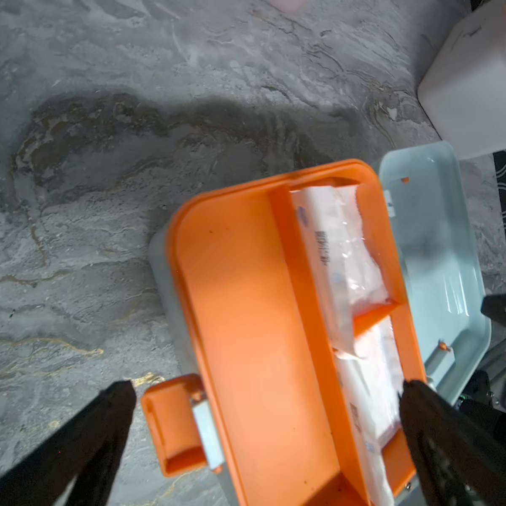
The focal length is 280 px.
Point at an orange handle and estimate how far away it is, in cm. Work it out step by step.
Position in the image: (168, 397)
Edges: (167, 381), (195, 469)
Apparent size = √((195 - 167)² + (469 - 381)²) = 92 px
Real size ≈ 4.8 cm
Depth = focal length × real size / apparent size = 280 × 4.8 / 92 = 14.6 cm
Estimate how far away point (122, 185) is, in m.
0.242
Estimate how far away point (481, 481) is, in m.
0.063
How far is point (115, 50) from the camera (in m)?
0.245
